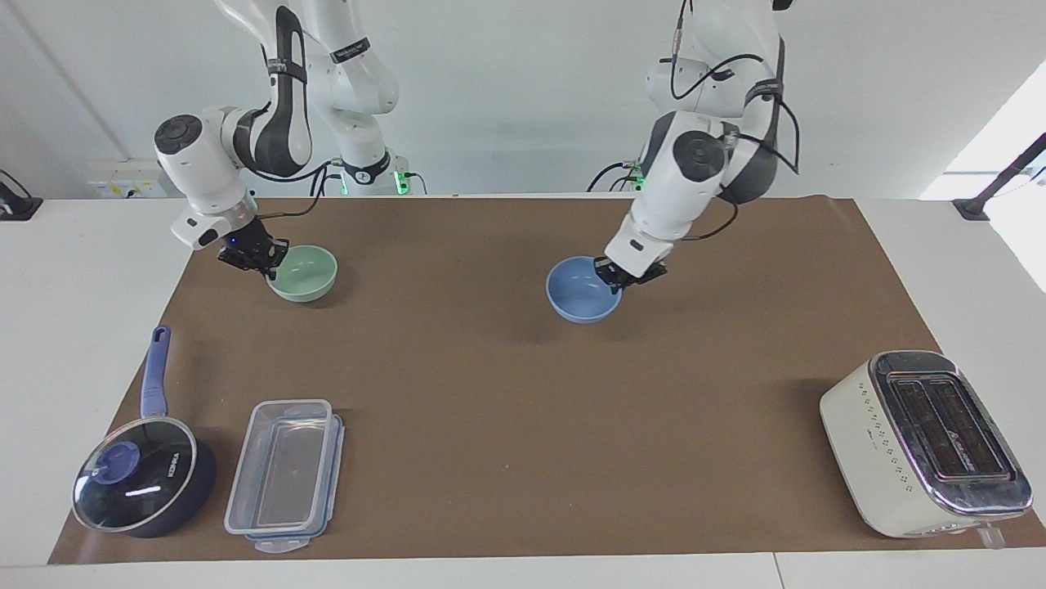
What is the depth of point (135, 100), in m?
1.663
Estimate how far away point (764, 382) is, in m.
0.968
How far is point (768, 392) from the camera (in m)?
0.955
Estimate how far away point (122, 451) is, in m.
0.740
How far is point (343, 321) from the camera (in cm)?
103.0
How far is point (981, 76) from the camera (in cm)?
172.6
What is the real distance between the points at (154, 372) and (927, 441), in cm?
121.7
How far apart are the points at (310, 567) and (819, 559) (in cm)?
79.5
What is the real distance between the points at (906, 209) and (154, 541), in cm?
171.7
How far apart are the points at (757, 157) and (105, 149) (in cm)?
214.3
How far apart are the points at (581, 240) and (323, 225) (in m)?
0.609
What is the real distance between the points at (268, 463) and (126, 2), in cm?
142.2
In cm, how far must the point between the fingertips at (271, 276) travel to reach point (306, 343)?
15.4
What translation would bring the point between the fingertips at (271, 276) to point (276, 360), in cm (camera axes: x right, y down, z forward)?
3.1, 16.3, -4.2
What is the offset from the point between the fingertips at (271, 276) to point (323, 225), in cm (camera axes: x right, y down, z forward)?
3.8, -12.7, 16.6
